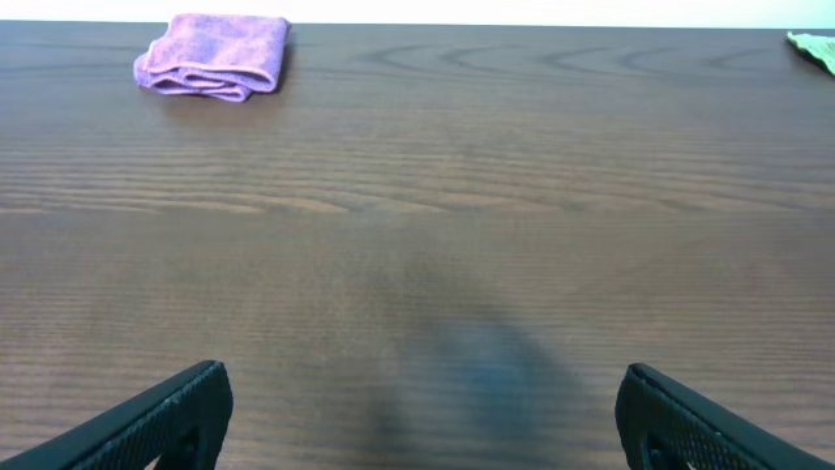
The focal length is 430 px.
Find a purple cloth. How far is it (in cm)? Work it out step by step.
Location: (213, 58)
Edges: (149, 51), (280, 61)
Span in pixels = √((280 - 149)² + (61 - 51)²) = 131 px
Physical span ≈ 12.5 cm
Depth = focal length × physical span / span in pixels = 430 × 12.5 / 131 = 41.0 cm
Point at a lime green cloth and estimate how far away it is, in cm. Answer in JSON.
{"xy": [816, 45], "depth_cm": 49.7}
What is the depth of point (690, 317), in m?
0.256
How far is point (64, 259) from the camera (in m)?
0.276
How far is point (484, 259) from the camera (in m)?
0.283
